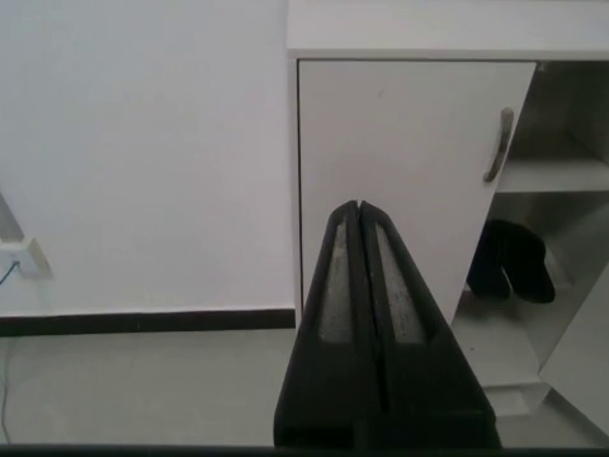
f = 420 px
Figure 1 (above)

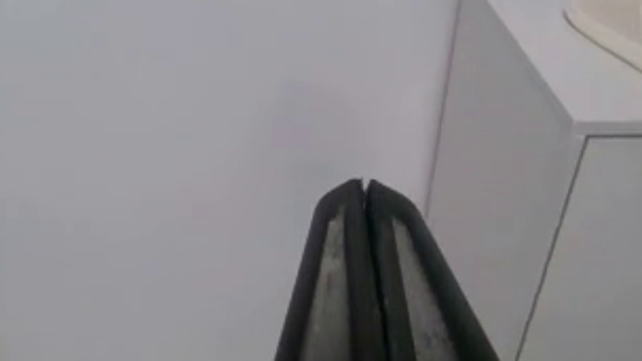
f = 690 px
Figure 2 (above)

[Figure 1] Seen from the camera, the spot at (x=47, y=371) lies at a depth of 93.6 cm.
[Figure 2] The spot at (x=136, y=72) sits 62.4 cm from the camera.
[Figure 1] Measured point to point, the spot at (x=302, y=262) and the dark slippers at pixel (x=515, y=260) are 40.4 cm apart.
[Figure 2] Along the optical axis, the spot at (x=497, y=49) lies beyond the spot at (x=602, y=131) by 12.5 cm.
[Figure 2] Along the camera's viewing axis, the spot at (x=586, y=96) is 40.0 cm out.
